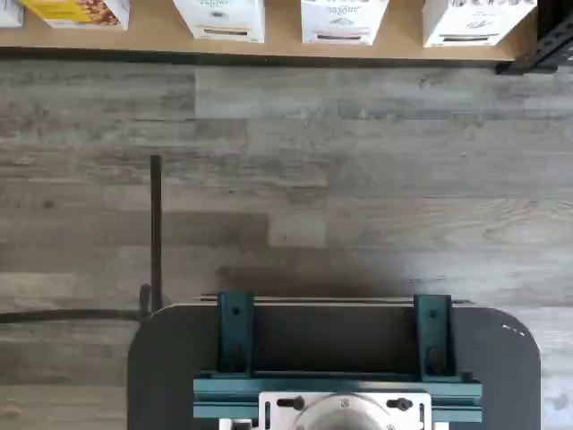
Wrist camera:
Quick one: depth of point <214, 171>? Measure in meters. 0.995 m
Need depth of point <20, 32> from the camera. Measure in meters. 0.929 m
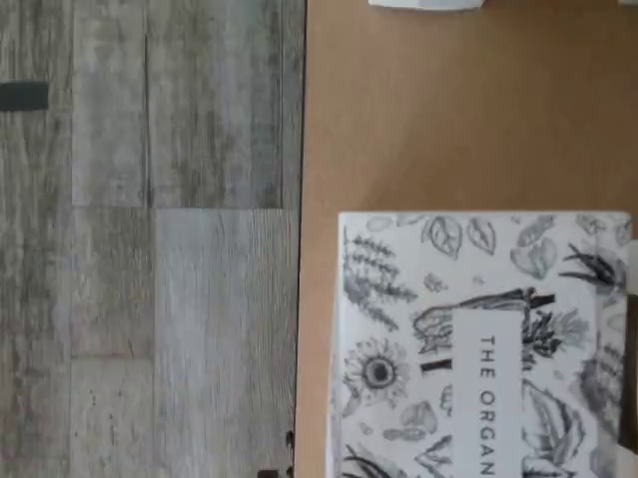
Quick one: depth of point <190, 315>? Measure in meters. 0.390 m
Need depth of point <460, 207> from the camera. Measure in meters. 0.313 m
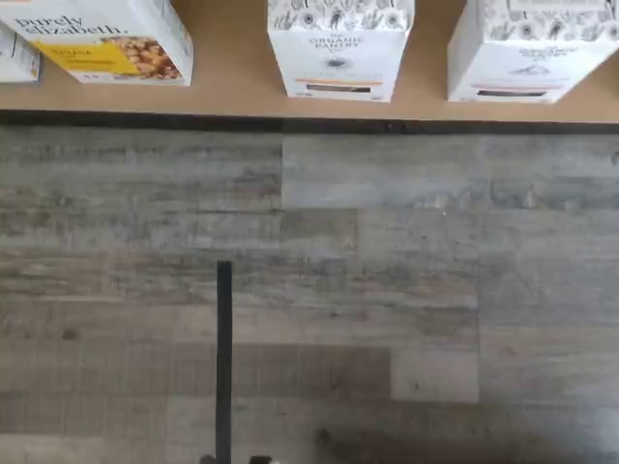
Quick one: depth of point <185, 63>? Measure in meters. 0.651 m
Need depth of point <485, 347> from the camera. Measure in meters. 0.716 m
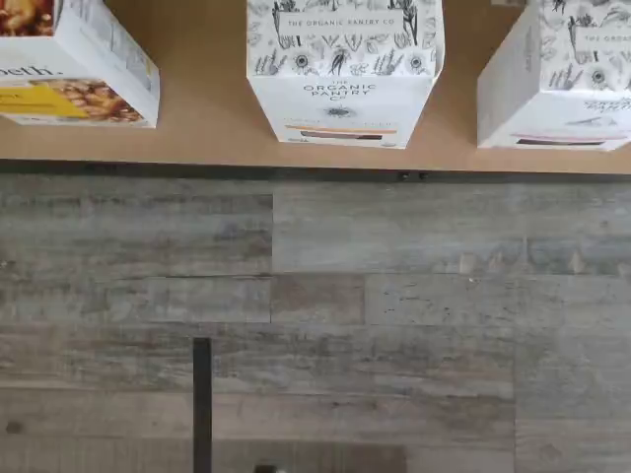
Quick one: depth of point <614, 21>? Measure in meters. 0.368 m
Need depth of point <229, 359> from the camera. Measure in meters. 0.616 m
